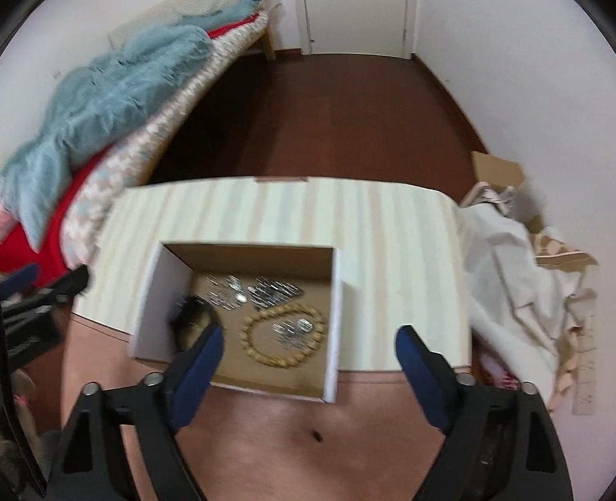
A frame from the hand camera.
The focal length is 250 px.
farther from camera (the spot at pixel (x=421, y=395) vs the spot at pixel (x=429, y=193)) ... spot at pixel (x=429, y=193)
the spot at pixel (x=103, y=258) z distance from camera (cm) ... 30.9
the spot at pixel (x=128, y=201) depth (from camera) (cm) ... 36.1
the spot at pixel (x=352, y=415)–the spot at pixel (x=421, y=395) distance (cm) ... 16.0
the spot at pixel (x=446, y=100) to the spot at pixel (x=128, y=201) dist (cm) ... 167.6
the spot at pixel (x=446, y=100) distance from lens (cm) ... 117.0
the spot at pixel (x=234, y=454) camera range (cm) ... 18.1
